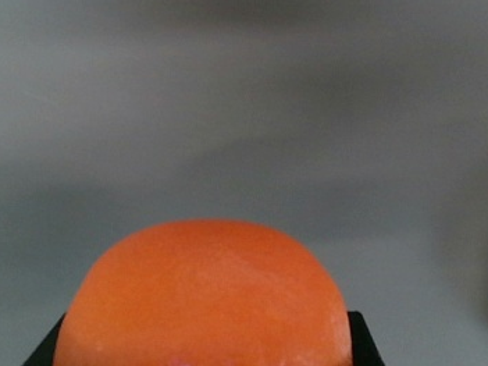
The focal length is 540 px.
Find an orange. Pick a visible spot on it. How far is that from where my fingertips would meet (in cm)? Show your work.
Where the fingertips would meet: at (212, 332), depth ≈ 16.4 cm
Orange: at (203, 345), depth ≈ 11.1 cm
Forward = object depth − fingertip depth = 11.1 − 16.4 = -5.3 cm
Right of the fingertips ≈ 0.1 cm
Down from the fingertips ≈ -1.7 cm
Straight-line distance = √(forward² + right² + down²) = √((-5.3)² + 0.1² + (-1.7)²) = 5.6 cm
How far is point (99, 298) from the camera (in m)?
0.123
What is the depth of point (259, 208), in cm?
24.0
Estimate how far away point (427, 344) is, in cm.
29.0
